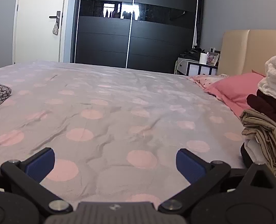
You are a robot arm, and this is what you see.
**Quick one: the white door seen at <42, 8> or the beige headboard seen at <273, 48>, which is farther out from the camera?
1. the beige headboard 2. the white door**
2

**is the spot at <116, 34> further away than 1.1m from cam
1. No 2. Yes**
2

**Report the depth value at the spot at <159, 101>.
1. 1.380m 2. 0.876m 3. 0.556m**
2

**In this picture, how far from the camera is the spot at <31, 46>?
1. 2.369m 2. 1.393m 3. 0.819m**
1

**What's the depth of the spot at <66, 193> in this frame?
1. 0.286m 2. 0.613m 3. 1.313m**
1

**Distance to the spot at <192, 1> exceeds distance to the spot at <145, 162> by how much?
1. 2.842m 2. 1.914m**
2

